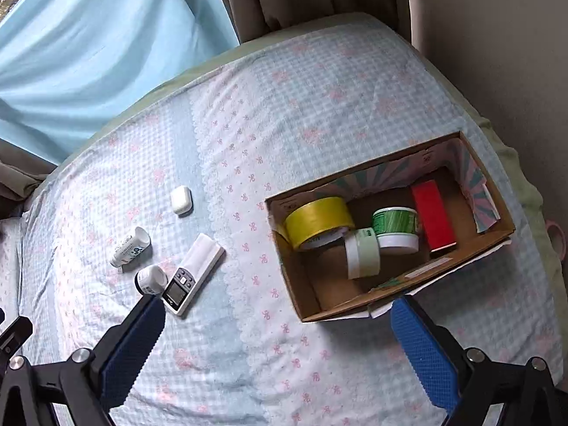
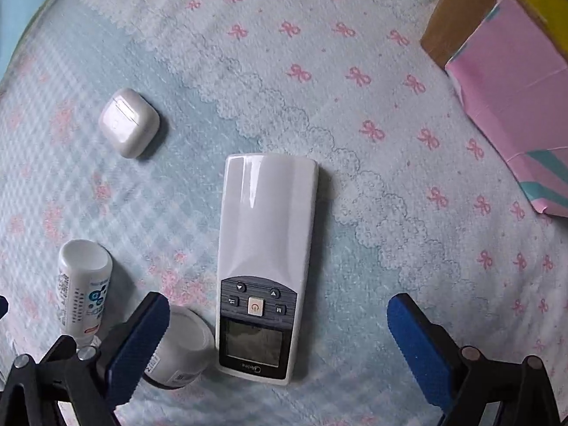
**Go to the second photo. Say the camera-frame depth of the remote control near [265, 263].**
The depth is 0.159 metres.

